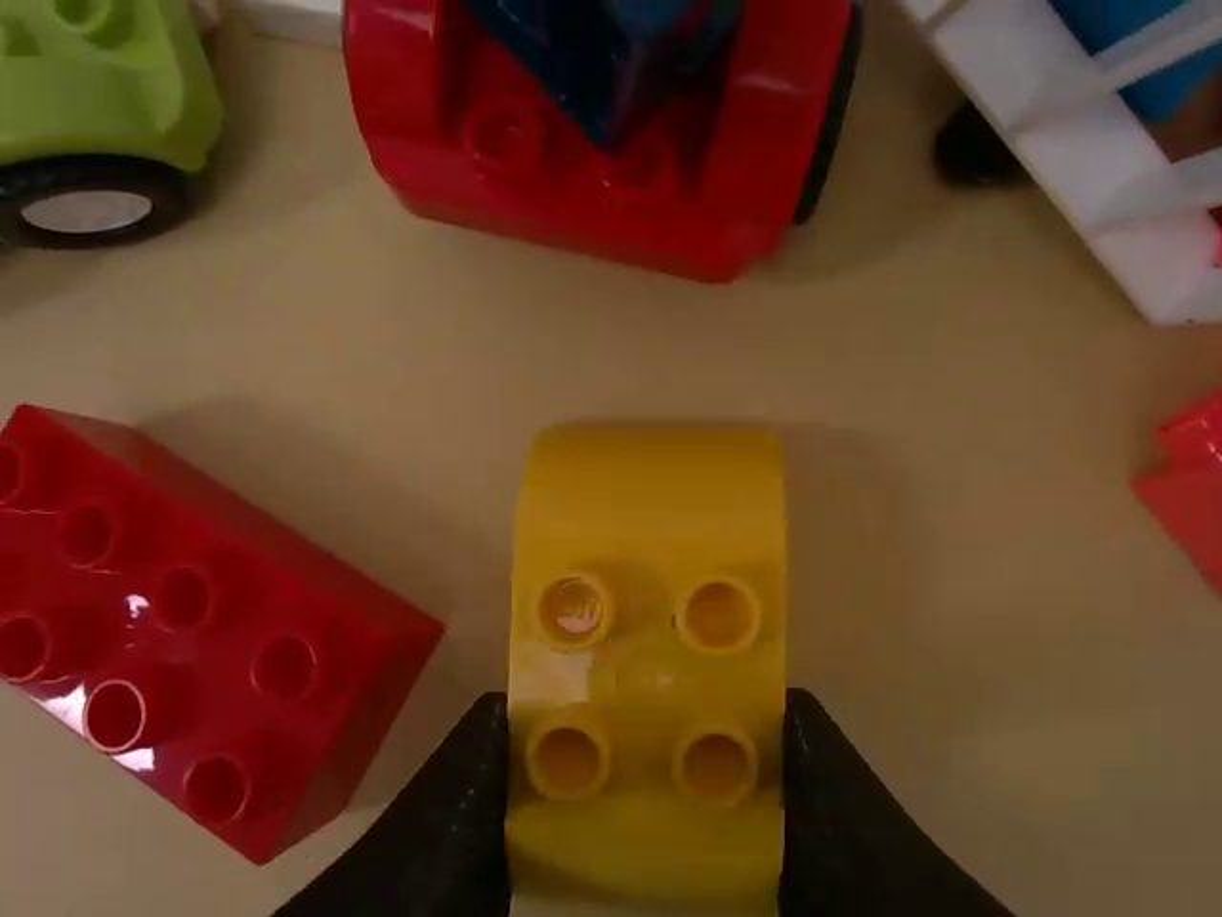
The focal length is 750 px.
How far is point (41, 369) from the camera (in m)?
0.125
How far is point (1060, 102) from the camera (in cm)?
8.4
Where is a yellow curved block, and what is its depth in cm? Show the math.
Position in the image: (646, 629)
Endpoints: (511, 665), (784, 670)
Size in the image = sqrt((784 - 511)^2 + (670 - 665)^2) = 273 px
Real size: about 3.1 cm
Distance from the camera = focal length * real size / size in the image = 750 * 3.1 / 273 = 8.5 cm
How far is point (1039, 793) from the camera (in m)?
0.097
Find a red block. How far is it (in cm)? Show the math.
Position in the image: (468, 142)
Endpoints: (367, 141), (818, 141)
Size in the image = 818 - 367 = 451 px
Real size: about 5.6 cm
Distance from the camera = focal length * real size / size in the image = 750 * 5.6 / 451 = 9.3 cm
